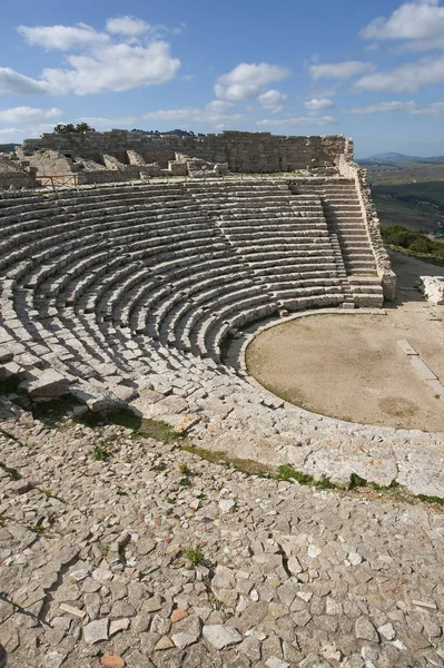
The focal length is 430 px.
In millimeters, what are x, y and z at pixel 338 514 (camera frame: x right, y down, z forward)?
(1345, 2081, 5000)

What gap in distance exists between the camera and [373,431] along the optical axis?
26.9 feet

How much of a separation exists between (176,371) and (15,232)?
8.03 m

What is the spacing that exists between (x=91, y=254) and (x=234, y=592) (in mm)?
12436

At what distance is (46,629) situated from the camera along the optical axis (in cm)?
334

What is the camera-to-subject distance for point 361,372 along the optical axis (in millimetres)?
11797

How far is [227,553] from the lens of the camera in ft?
14.2

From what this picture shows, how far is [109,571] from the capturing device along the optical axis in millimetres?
3941

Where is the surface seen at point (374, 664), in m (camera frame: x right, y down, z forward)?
(1.15, 2.50, 3.29)

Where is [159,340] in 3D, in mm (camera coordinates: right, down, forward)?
(-1657, 163, 11555)

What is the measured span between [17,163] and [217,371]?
54.0ft

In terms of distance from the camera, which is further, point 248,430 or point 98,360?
point 98,360

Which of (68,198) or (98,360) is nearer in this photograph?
(98,360)

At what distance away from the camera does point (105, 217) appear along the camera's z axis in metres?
16.2

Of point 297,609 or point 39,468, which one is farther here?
point 39,468

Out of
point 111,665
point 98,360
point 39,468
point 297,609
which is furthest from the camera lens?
point 98,360

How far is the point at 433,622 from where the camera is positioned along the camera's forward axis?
3.63 metres

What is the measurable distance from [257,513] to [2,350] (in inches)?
200

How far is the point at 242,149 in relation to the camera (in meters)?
26.8

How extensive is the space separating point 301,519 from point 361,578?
93 cm

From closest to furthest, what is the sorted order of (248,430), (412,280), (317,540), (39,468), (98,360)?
(317,540)
(39,468)
(248,430)
(98,360)
(412,280)

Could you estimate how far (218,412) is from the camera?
24.8ft

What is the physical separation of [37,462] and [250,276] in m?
12.4
